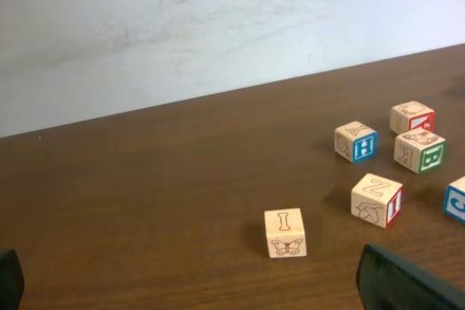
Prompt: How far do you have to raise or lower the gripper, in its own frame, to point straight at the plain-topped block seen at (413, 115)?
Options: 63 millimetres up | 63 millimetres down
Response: 63 millimetres down

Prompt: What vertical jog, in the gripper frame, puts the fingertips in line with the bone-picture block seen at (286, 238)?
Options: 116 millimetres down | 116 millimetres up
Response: 116 millimetres down

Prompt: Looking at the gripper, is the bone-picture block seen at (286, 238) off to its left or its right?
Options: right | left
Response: right

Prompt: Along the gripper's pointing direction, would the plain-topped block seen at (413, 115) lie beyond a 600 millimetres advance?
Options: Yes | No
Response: No

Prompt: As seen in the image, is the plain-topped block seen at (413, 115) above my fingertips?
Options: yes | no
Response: yes

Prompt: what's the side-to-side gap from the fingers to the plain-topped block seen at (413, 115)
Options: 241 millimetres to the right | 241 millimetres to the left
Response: 241 millimetres to the right

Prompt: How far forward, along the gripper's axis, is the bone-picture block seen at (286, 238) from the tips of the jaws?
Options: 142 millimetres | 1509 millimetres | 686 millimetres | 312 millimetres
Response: 142 millimetres

